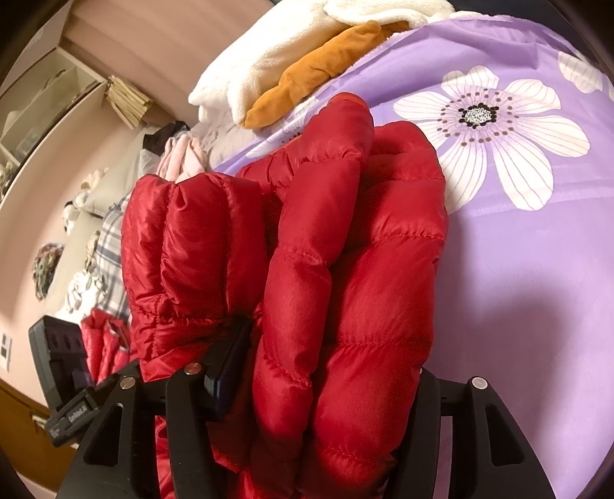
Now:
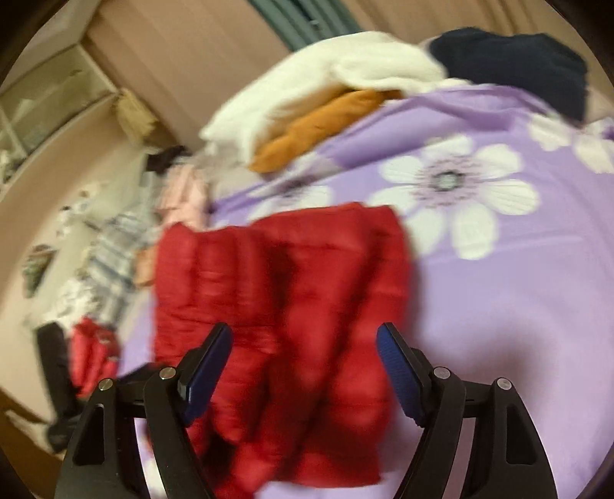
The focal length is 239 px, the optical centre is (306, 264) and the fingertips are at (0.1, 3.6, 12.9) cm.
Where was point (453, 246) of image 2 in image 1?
[500, 191]
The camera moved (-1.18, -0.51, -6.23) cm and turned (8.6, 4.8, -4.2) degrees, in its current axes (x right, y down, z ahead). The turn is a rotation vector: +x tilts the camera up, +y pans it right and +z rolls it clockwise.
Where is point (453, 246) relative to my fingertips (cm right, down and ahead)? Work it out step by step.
Same point in image 1: (500, 191)
Lens distortion: too large to triangulate
Estimated depth ~ 20.1 cm
Right of the camera ~ 14.3 cm
Down from the camera ~ -1.8 cm
Offset = (right, down, depth) - fingertips = (14.3, -1.8, 20.1) - (0.1, 3.6, 12.9) = (14.2, -5.4, 7.2) cm
Is that point where the fingertips would close? no
